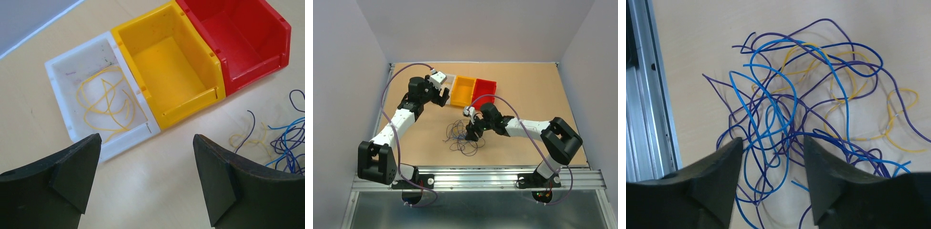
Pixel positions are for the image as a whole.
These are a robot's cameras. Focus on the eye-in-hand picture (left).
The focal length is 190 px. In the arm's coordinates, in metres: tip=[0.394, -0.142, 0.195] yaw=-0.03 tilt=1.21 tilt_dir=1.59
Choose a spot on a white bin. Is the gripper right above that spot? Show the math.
White bin: at (57, 71)
Spot straight below the gripper: (163, 158)
Error right in the picture ~ -0.168 m
Error up in the picture ~ 0.137 m
Picture right, in the arm's axes = (cos(yaw), sin(yaw)) = (cos(-0.03), sin(-0.03)) = (1.000, -0.030)
Picture up, in the arm's axes = (-sin(yaw), cos(yaw)) = (0.030, 1.000)
Move = error right * picture right + error up * picture up = -0.168 * (1.000, -0.030) + 0.137 * (0.030, 1.000) = (-0.164, 0.142) m
Goal = tip + move = (0.394, -0.142) + (-0.164, 0.142) = (0.230, 0.000) m
Length of the move = sqrt((-0.164)**2 + 0.142**2) = 0.217 m
Lined up (within 0.02 m)? 0.217 >= 0.02, so no
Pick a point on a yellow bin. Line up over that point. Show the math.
Yellow bin: at (212, 71)
Spot straight below the gripper: (163, 158)
Error right in the picture ~ 0.083 m
Error up in the picture ~ 0.123 m
Picture right, in the arm's axes = (cos(yaw), sin(yaw)) = (cos(-0.03), sin(-0.03)) = (1.000, -0.030)
Picture up, in the arm's axes = (-sin(yaw), cos(yaw)) = (0.030, 1.000)
Move = error right * picture right + error up * picture up = 0.083 * (1.000, -0.030) + 0.123 * (0.030, 1.000) = (0.087, 0.121) m
Goal = tip + move = (0.394, -0.142) + (0.087, 0.121) = (0.481, -0.021) m
Length of the move = sqrt(0.087**2 + 0.121**2) = 0.149 m
Lined up before moving (within 0.02 m)? 0.149 >= 0.02, so no
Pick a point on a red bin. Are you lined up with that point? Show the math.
Red bin: at (281, 37)
Spot straight below the gripper: (163, 158)
Error right in the picture ~ 0.194 m
Error up in the picture ~ 0.175 m
Picture right, in the arm's axes = (cos(yaw), sin(yaw)) = (cos(-0.03), sin(-0.03)) = (1.000, -0.030)
Picture up, in the arm's axes = (-sin(yaw), cos(yaw)) = (0.030, 1.000)
Move = error right * picture right + error up * picture up = 0.194 * (1.000, -0.030) + 0.175 * (0.030, 1.000) = (0.199, 0.169) m
Goal = tip + move = (0.394, -0.142) + (0.199, 0.169) = (0.593, 0.027) m
Length of the move = sqrt(0.199**2 + 0.169**2) = 0.261 m
Lined up (within 0.02 m)? 0.261 >= 0.02, so no
